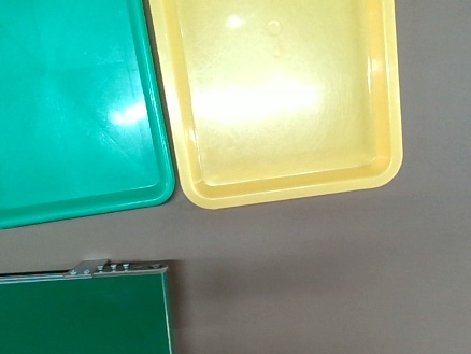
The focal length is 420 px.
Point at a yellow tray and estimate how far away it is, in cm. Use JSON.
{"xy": [279, 65], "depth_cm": 49.0}
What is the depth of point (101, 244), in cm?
52.8
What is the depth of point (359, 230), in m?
0.54
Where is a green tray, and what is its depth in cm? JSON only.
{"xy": [37, 60], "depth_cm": 47.8}
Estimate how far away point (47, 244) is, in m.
0.53
